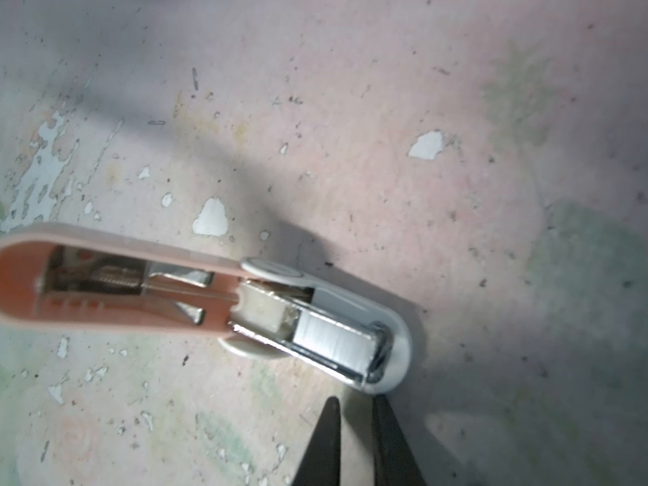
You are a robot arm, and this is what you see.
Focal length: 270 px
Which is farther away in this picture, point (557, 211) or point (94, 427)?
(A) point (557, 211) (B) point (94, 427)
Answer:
B
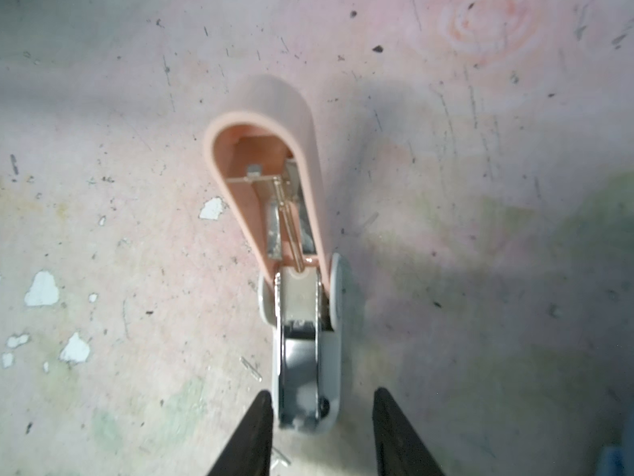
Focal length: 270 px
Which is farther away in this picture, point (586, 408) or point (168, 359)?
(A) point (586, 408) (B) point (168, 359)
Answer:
B
